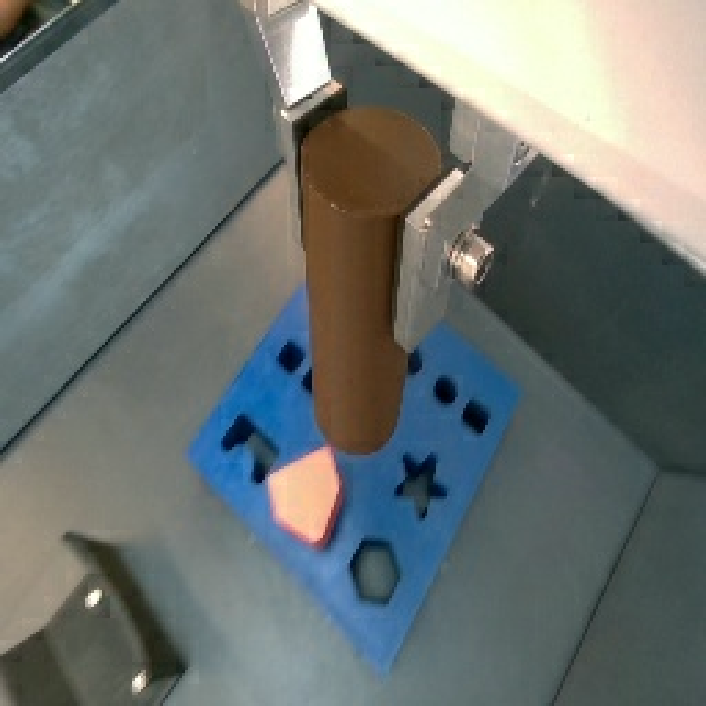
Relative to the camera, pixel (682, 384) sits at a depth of thirty-seven centimetres.
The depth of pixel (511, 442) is forty-four centimetres.
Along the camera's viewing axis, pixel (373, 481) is thirty-nine centimetres out.
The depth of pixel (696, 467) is forty centimetres.
